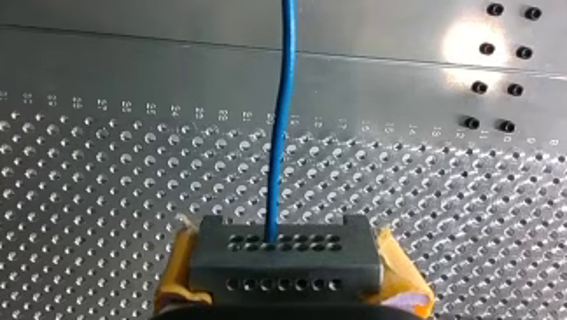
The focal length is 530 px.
What is the depth value of point (72,200)? I need it in millimeters.
457 mm

In this picture, how far from the camera is point (23,95)? I need it in millimeters.
431 mm

Give the depth of point (46,48) relative to the camera. I need it in millimeters.
421 mm

Could you check which is nearer to the camera, point (74,25) or point (41,317)?
Point (74,25)

What distance is point (167,165) from the camera at? I need it in millimeters.
451 mm

So how far away from us is point (473,112) in this picture? I need it in millimeters.
443 mm

